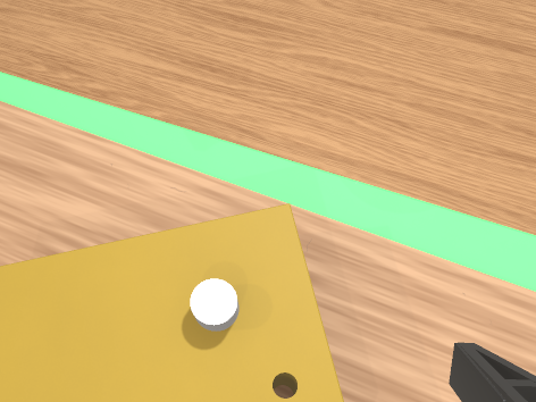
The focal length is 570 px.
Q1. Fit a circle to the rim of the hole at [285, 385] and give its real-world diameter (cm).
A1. about 1.0cm

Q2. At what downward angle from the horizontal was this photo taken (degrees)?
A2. about 65°

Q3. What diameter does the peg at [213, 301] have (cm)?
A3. about 1.9cm

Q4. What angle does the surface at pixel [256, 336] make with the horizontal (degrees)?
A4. about 0°

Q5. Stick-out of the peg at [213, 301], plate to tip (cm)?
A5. about 1.1cm

